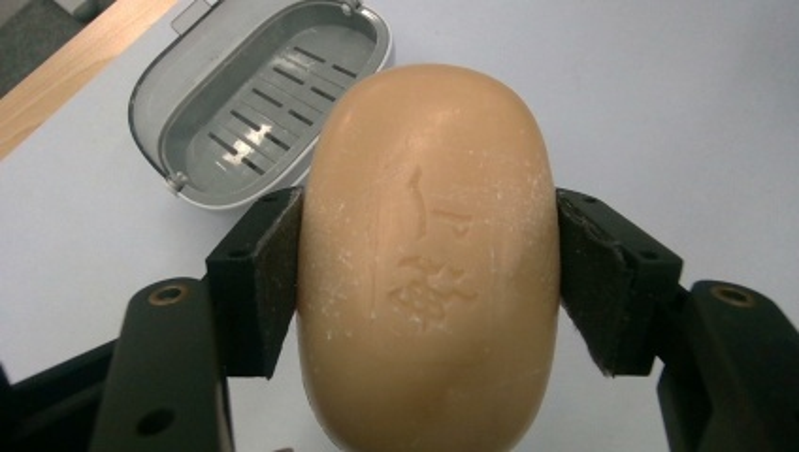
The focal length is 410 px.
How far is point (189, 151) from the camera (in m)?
0.207
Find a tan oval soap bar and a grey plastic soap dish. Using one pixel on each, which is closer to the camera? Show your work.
Tan oval soap bar: pixel (428, 302), depth ≈ 8.1 cm
Grey plastic soap dish: pixel (236, 93), depth ≈ 21.9 cm
Depths: 8.1 < 21.9
Closer to the camera: tan oval soap bar
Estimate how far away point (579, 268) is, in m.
0.090
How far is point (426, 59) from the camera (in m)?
0.245
